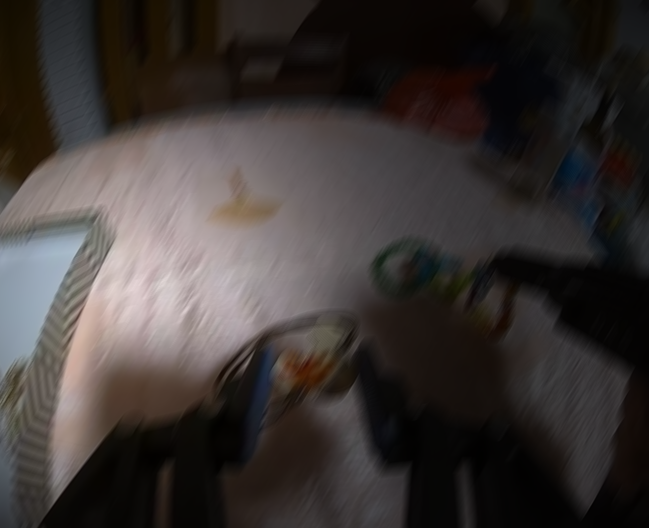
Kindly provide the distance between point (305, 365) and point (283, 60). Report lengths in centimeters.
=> 98cm
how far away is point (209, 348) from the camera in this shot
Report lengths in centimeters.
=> 18cm
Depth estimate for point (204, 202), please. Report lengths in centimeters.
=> 29cm
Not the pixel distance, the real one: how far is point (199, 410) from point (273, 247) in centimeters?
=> 19cm
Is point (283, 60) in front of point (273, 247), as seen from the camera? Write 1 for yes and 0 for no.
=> 0
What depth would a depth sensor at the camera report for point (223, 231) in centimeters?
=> 26cm
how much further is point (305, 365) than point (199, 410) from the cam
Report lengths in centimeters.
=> 5cm
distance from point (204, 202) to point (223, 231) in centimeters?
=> 6cm
